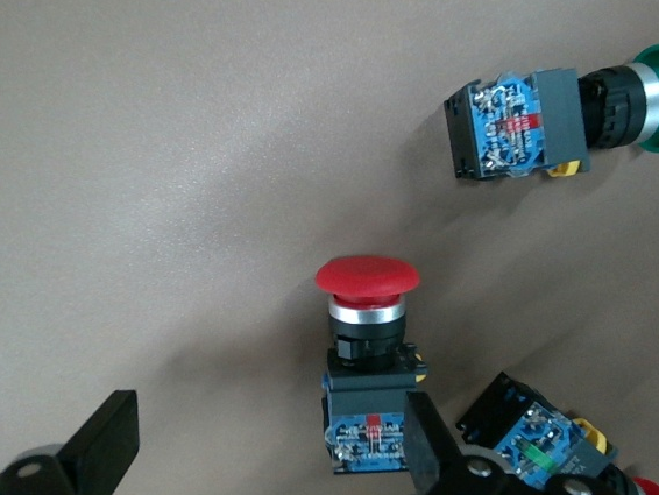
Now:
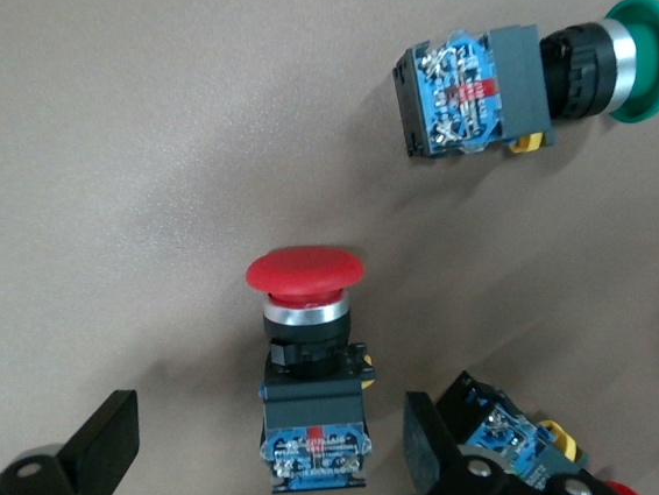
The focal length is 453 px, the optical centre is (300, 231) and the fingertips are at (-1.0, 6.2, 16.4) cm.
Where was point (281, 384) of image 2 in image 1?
[344, 376]
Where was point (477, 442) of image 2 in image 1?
[517, 433]
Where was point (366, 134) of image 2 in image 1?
[418, 157]
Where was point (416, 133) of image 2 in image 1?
[467, 158]
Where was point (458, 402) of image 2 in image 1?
[498, 398]
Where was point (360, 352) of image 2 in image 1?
[411, 350]
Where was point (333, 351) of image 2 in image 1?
[392, 348]
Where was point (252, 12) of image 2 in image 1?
[320, 49]
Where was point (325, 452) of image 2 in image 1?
[382, 438]
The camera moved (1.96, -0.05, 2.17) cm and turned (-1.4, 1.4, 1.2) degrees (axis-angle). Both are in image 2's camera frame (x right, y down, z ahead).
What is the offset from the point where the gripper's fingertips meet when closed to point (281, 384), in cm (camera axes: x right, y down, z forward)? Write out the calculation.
In image 1: (344, 376)
Lens distortion: small
Without the rotation = (344, 376) rotated by (1.4, -1.4, -1.2) degrees = (335, 363)
Disparity in x = 335 - 281 = 54 px
Pixels from centre = 335 - 300 = 35 px
Depth = (focal length * move right - pixels from centre * move ahead) / disparity = (453 * 1.96 - 35 * 2.17) / 54 = (887.88 - 75.95) / 54 = 811.93 / 54 = 15.0 cm
Right of the camera = (x - centre x) * depth / focal length = (281 - 300) * 15.0 / 453 = -0.6 cm
Down from the camera = (y - centre y) * depth / focal length = (384 - 231) * 15.0 / 453 = 5.1 cm
Offset = (right, down, depth) - fingertips = (-0.6, 5.1, 15.0) - (-1.0, 6.2, 16.4) = (0.4, -1.1, -1.4) cm
Would closing now pinch that exact spot? maybe
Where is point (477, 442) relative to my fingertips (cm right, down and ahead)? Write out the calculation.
In image 1: (517, 433)
Lens distortion: small
Without the rotation = (517, 433) rotated by (1.4, -1.4, -1.2) degrees = (505, 413)
Disparity in y = 413 - 442 = -29 px
Pixels from centre = 413 - 231 = 182 px
Depth = (focal length * move down - pixels from centre * move ahead) / disparity = (453 * (-0.05) - 182 * 2.17) / (-29) = (-22.65 - 394.94) / (-29) = -417.59 / (-29) = 14.4 cm
Right of the camera = (x - centre x) * depth / focal length = (477 - 300) * 14.4 / 453 = 5.6 cm
Down from the camera = (y - centre y) * depth / focal length = (442 - 231) * 14.4 / 453 = 6.7 cm
Offset = (right, down, depth) - fingertips = (5.6, 6.7, 14.4) - (-1.0, 6.2, 16.4) = (6.6, 0.5, -2.0) cm
Would closing now pinch that exact spot? no
